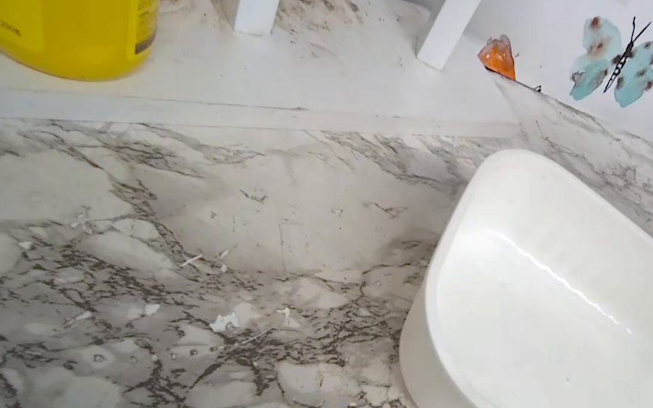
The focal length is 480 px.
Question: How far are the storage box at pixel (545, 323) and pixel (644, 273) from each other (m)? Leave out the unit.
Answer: 0.076

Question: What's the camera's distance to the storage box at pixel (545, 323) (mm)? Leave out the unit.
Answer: 287

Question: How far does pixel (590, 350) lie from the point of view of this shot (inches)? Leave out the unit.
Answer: 11.1

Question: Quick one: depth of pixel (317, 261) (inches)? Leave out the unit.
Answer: 11.0

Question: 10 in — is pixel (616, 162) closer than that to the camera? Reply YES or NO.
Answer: NO.

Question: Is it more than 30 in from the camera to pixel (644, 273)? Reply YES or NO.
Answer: NO.

